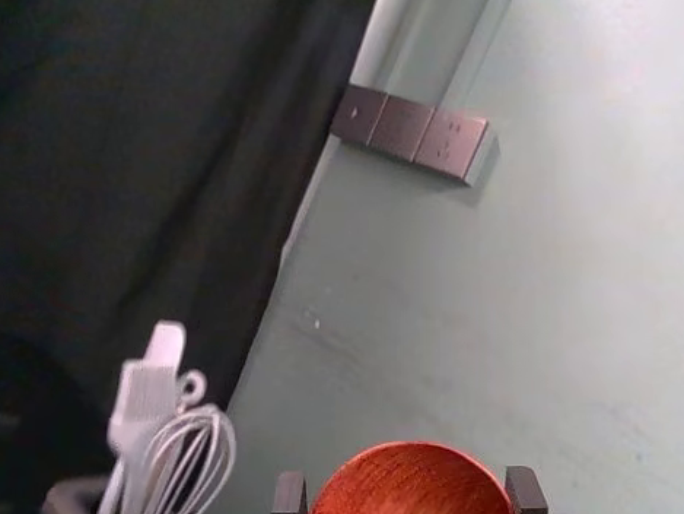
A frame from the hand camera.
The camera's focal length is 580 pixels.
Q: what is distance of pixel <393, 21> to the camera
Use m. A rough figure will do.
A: 0.94 metres
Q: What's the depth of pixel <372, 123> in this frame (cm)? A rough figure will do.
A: 89 centimetres
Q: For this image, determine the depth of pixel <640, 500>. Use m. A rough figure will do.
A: 0.64 metres
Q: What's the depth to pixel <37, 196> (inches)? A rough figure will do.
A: 31 inches
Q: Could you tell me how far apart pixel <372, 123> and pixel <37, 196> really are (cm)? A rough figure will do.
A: 48 centimetres
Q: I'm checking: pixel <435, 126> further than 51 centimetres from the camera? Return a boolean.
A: true
